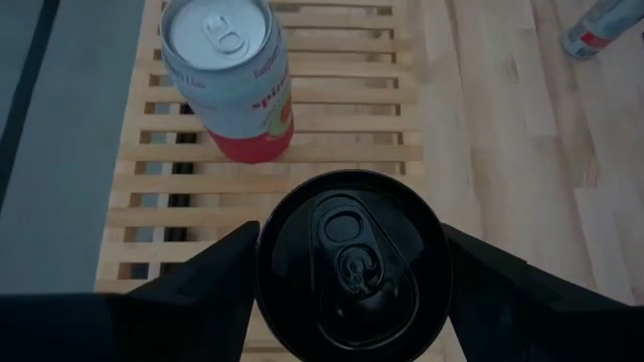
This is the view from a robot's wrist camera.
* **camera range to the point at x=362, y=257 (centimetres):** 8.6
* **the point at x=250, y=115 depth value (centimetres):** 18.5
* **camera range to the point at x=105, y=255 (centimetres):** 23.2
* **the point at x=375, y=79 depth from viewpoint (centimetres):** 29.2
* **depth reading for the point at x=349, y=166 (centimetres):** 26.7
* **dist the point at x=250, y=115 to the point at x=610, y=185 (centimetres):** 51.9
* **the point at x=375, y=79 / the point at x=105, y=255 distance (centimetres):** 25.7
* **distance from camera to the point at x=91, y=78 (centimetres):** 136.1
